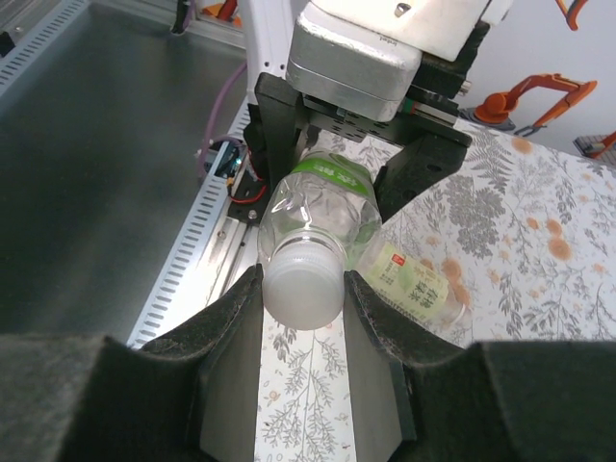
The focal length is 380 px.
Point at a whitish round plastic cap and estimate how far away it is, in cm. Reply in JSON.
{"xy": [301, 287], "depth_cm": 13.9}
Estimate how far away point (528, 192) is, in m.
0.656
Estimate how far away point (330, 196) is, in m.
0.184
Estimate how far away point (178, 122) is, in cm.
60.0
